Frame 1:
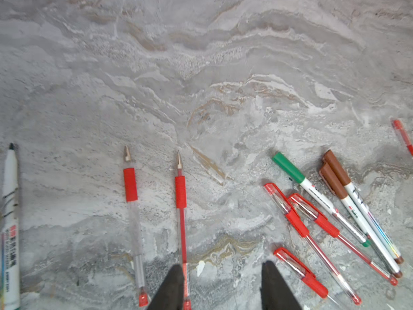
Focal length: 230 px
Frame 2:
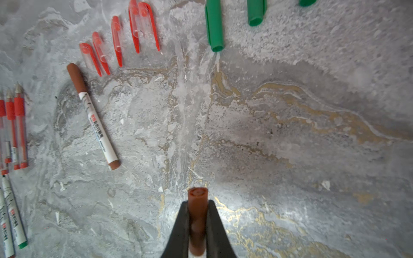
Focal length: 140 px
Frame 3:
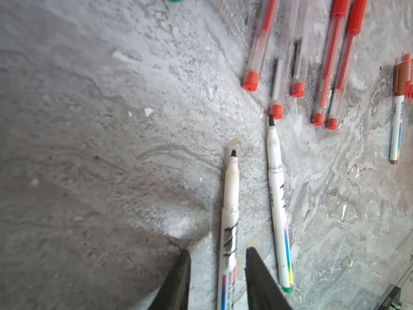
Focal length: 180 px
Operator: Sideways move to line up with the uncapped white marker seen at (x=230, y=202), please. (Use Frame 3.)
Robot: right 9 mm
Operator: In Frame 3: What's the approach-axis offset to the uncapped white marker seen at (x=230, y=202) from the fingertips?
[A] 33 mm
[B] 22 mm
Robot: B
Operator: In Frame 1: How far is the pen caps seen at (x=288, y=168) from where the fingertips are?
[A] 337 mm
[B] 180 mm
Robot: B
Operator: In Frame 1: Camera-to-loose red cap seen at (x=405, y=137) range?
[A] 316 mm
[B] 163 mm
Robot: A
